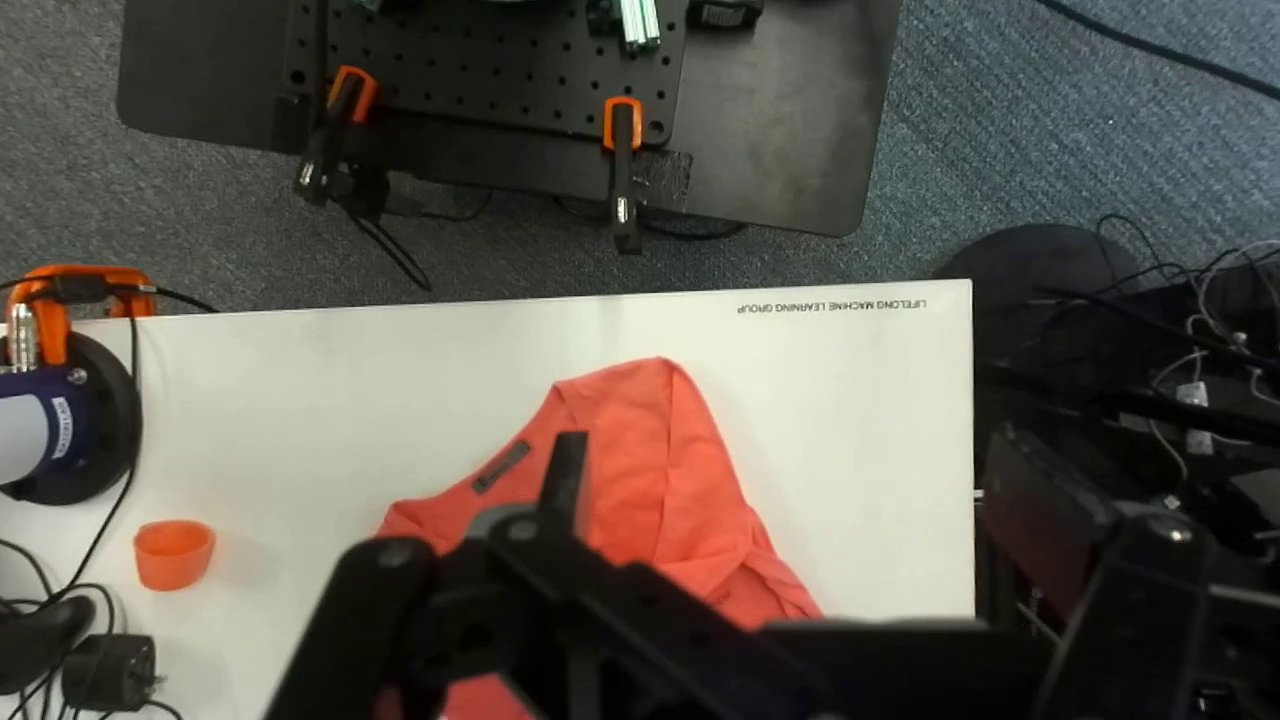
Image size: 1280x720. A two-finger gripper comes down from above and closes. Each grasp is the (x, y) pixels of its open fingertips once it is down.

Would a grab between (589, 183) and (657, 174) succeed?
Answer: Yes

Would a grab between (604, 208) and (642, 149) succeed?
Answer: No

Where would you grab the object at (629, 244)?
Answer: [[599, 176], [649, 175]]

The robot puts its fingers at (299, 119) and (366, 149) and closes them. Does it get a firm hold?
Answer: Yes

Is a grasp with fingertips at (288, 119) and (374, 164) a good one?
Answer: Yes

